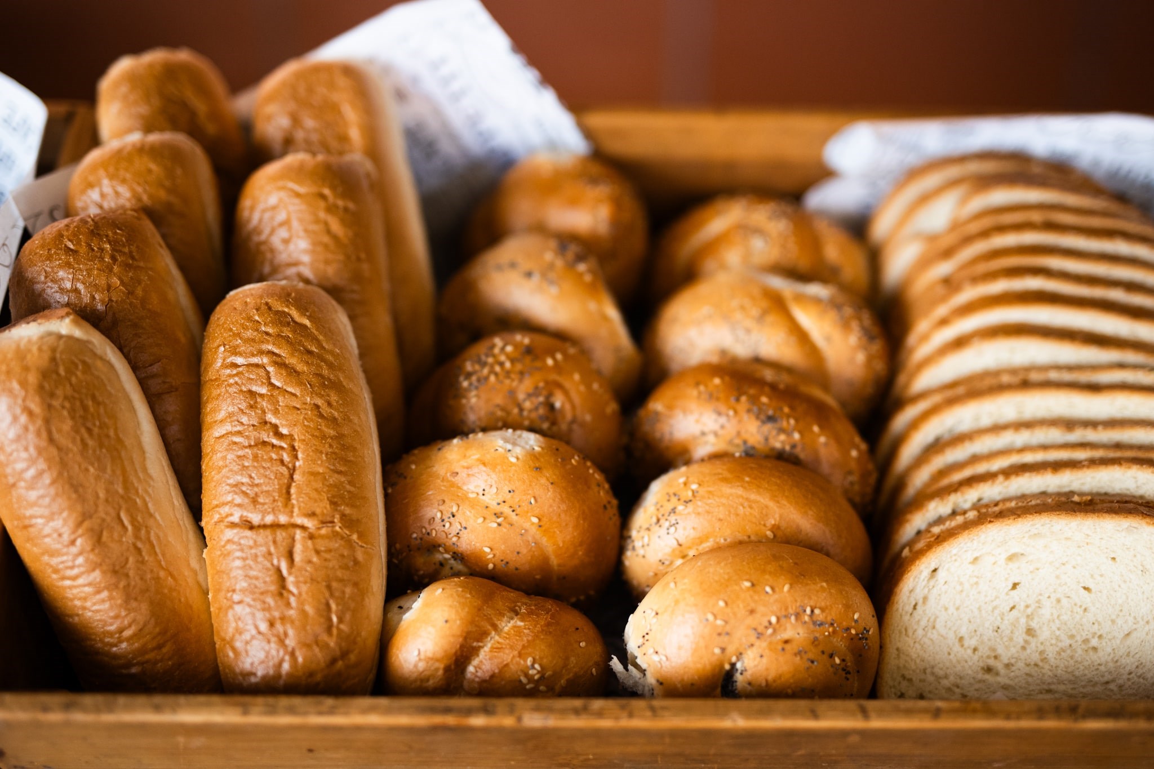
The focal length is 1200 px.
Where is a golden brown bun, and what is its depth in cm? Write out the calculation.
Location: (292, 493)
Opposite edges: (275, 283), (306, 690)
Span in the image = sqrt((306 - 275)^2 + (690 - 283)^2) = 408 px
Physical span: about 13.5 cm
Distance = focal length * physical span / span in the image = 1200 * 13.5 / 408 = 39.7 cm
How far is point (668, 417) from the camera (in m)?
0.487
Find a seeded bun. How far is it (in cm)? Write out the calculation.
Location: (753, 629)
Opposite edges: (626, 635), (875, 622)
Span in the image = sqrt((875 - 626)^2 + (635 - 622)^2) = 249 px
Physical span: about 8.5 cm
Distance = focal length * physical span / span in the image = 1200 * 8.5 / 249 = 41.0 cm
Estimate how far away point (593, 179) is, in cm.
58.1
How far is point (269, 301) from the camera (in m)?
0.416
